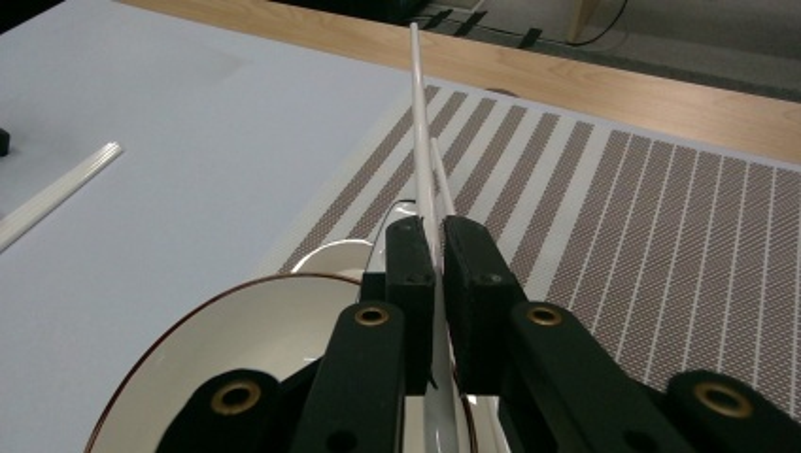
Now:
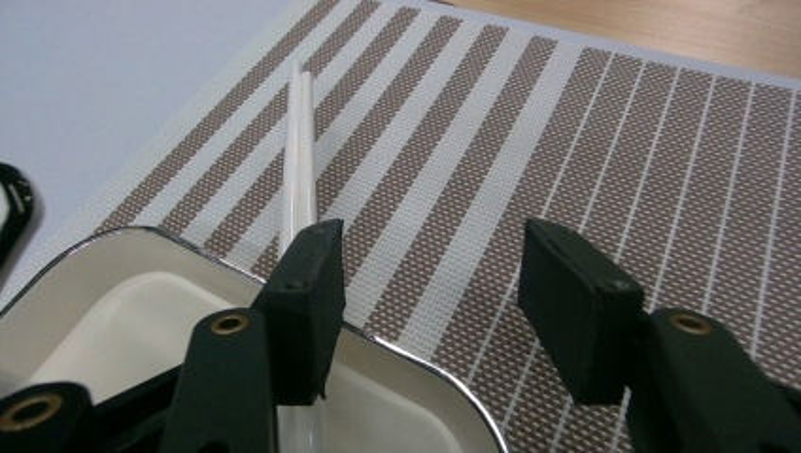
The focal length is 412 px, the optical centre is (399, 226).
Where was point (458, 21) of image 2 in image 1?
[524, 110]
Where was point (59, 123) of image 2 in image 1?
[246, 183]
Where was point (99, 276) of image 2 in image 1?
[317, 282]
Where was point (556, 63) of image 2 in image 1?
[592, 143]
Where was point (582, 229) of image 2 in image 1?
[621, 251]
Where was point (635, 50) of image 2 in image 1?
[646, 131]
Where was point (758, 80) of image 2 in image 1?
[727, 153]
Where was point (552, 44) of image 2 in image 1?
[590, 128]
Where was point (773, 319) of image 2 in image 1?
[741, 303]
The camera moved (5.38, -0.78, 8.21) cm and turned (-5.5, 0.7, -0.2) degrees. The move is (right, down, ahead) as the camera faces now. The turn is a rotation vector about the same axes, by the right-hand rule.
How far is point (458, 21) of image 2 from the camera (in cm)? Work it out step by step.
In image 1: (524, 110)
Lens distortion: small
Corrected for the turn = (524, 110) rotated by (5.5, -0.7, 0.2) degrees = (523, 67)
Shift in x = 523 - 458 = 65 px
Pixels from centre = 523 - 399 = 124 px
Depth = (focal length * move right - pixels from centre * move ahead) / shift = (412 * 5.38 - 124 * 8.21) / 65 = (2216.56 - 1018.04) / 65 = 1198.52 / 65 = 18.4 cm
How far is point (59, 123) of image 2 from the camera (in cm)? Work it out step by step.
In image 1: (246, 183)
Lens distortion: small
Corrected for the turn = (246, 183) rotated by (5.5, -0.7, 0.2) degrees = (238, 142)
Shift in x = 238 - 59 = 179 px
Pixels from centre = 238 - 399 = -161 px
Depth = (focal length * move right - pixels from centre * move ahead) / shift = (412 * 5.38 - (-161) * 8.21) / 179 = (2216.56 - (-1321.81)) / 179 = 3538.37 / 179 = 19.8 cm
